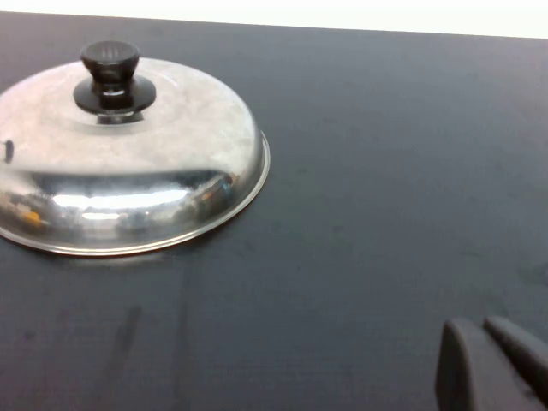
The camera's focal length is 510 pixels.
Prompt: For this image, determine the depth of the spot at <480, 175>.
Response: 35.8 cm

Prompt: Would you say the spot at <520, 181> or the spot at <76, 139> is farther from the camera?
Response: the spot at <520, 181>

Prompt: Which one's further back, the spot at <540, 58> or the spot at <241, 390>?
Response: the spot at <540, 58>

